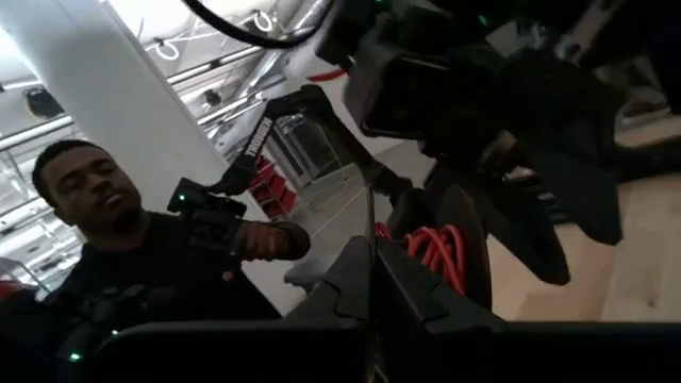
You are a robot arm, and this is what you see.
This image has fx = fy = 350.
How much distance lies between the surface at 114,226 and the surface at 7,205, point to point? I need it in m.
Approx. 4.07 m.

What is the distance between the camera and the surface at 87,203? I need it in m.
Approx. 0.68 m.

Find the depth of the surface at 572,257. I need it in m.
Approx. 0.43 m.

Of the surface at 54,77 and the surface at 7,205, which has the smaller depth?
The surface at 54,77.

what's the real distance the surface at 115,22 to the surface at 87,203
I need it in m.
Approx. 2.29 m.

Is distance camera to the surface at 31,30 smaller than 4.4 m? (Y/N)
Y.

